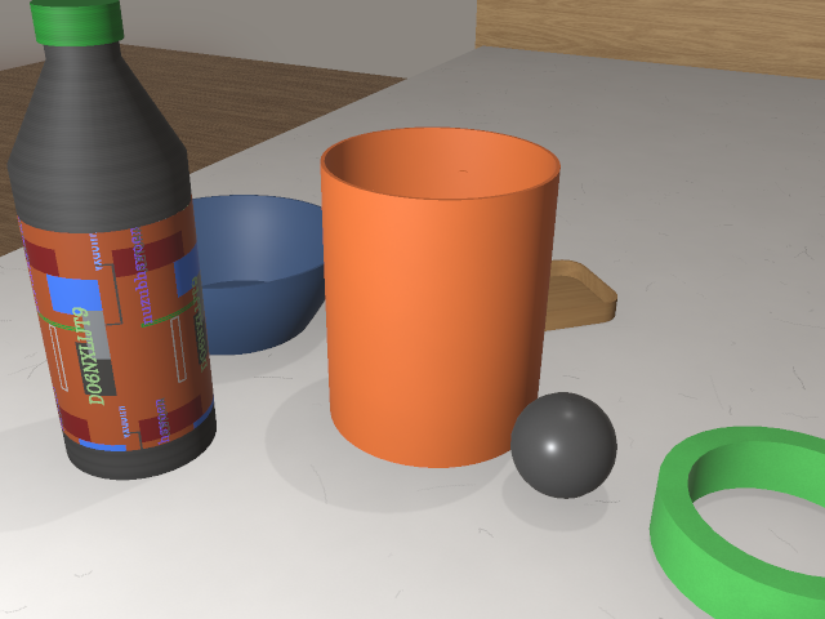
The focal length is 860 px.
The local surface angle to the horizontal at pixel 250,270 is 57 degrees.
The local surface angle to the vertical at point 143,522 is 90 degrees.
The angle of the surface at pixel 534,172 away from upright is 0 degrees.
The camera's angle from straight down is 63 degrees.
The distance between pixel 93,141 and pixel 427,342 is 14.4 cm.
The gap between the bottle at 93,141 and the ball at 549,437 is 13.2 cm.
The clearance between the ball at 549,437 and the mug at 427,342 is 0.9 cm.
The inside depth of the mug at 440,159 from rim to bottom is 11.5 cm.
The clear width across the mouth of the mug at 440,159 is 9.6 cm.
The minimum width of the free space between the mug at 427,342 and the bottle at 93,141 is 5.2 cm.
